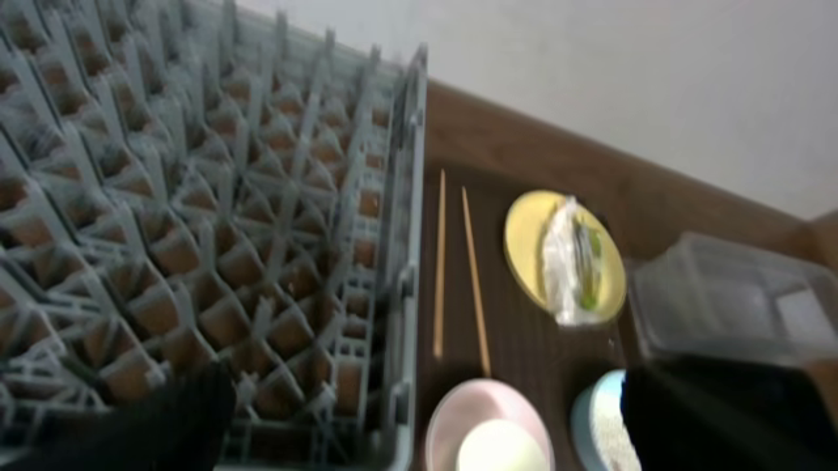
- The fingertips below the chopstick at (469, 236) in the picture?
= yes
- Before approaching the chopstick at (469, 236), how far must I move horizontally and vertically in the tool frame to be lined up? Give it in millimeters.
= 57 to the right; 155 down
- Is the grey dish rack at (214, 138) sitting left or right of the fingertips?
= left
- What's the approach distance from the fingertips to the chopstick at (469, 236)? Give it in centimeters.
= 39.4
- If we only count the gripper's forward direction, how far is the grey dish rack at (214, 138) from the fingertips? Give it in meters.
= 0.357
